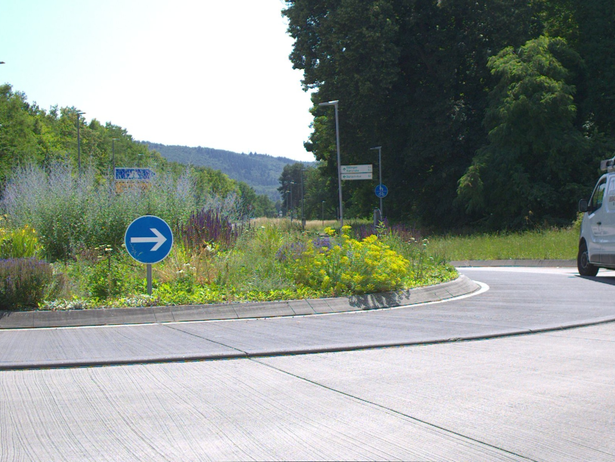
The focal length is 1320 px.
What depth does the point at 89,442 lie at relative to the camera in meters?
8.45

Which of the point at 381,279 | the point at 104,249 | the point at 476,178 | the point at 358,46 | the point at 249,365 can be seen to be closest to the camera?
the point at 249,365

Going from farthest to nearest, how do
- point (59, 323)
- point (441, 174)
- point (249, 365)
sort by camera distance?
1. point (441, 174)
2. point (59, 323)
3. point (249, 365)

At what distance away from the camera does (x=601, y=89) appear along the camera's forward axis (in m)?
62.0

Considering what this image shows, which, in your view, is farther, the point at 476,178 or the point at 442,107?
the point at 442,107

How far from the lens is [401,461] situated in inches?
304

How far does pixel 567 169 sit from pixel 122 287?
40.5m

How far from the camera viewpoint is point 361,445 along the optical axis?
817 cm

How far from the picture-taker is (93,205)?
767 inches

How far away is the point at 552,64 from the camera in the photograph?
5512 cm

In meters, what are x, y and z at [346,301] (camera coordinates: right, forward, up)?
(0.48, 16.31, -0.86)

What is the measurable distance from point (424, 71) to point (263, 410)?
200 feet

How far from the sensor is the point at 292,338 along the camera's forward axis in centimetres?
1348

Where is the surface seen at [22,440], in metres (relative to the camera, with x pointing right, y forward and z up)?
(-1.85, 8.57, -1.35)

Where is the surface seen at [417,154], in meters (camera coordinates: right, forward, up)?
(5.33, 64.02, 3.70)

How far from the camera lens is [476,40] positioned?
2430 inches

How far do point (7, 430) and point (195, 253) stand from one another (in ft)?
29.9

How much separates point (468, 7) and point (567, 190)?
1165cm

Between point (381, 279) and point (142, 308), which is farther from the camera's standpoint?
point (381, 279)

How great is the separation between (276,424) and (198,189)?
11300mm

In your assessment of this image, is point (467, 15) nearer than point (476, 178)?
No

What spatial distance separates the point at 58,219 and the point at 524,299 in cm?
677

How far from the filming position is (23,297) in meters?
14.8
